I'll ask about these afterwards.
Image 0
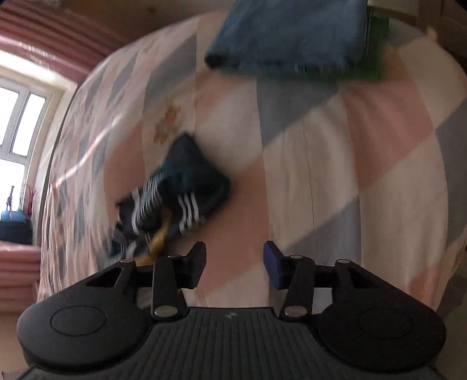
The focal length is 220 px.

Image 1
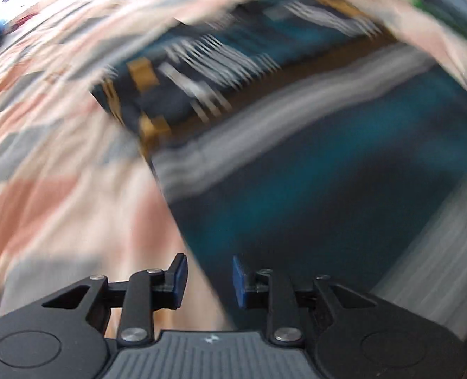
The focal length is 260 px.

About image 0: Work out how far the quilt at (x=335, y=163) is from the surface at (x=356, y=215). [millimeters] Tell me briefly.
Estimated: 54 mm.

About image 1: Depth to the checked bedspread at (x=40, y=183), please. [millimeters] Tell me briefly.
It's roughly 285 mm from the lens.

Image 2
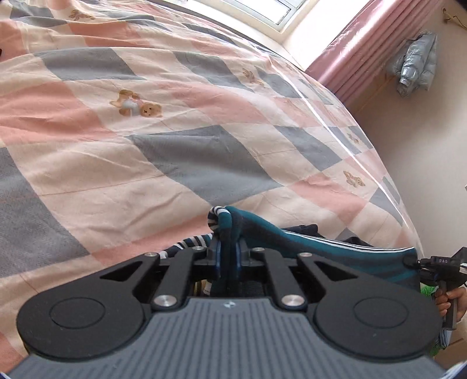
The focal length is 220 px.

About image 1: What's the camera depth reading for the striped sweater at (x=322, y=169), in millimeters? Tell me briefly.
I'd estimate 222 mm.

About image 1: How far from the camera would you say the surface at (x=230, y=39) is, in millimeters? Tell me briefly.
That's 357 mm.

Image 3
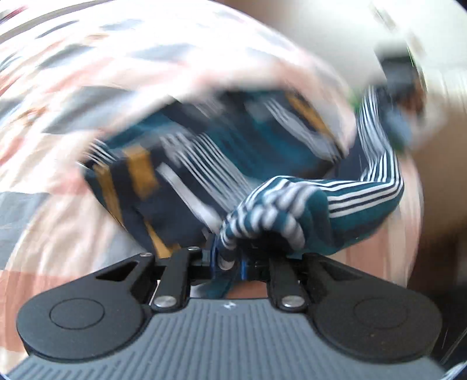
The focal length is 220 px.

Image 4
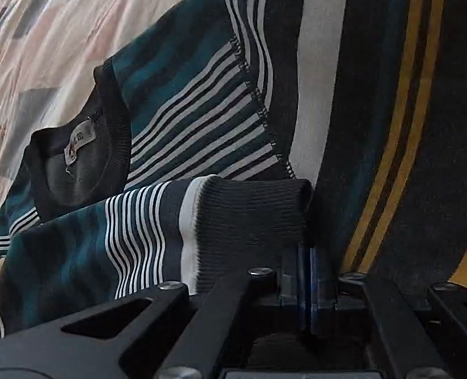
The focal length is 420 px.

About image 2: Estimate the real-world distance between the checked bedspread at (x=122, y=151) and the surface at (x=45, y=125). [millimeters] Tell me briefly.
Close to 99 mm.

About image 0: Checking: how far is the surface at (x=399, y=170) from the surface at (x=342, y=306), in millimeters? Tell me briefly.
roughly 167 mm

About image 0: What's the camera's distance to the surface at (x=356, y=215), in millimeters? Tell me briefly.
About 182 mm from the camera.

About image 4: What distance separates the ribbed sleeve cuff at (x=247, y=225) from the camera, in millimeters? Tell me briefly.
Looks like 176 mm.

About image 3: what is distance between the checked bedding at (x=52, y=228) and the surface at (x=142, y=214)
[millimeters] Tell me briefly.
Straight line: 130 mm.

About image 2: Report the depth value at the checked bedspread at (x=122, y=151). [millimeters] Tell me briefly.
Roughly 211 mm from the viewpoint.

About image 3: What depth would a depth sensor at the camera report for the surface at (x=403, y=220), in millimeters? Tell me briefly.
Roughly 431 mm from the viewpoint.

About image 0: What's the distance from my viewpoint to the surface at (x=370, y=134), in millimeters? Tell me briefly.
About 182 mm from the camera.

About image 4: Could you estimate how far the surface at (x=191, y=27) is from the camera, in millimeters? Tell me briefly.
The camera is 249 mm from the surface at (x=191, y=27).

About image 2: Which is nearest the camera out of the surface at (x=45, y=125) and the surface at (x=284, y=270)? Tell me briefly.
The surface at (x=284, y=270) is closest.

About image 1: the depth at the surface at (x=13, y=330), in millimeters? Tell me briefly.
The camera is 46 mm from the surface at (x=13, y=330).

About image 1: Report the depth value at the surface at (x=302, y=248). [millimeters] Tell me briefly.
It's about 194 mm away.

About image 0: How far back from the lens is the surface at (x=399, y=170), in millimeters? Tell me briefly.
160 mm from the camera.

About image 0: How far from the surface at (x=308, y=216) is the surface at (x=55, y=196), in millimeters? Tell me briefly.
About 1002 mm apart.

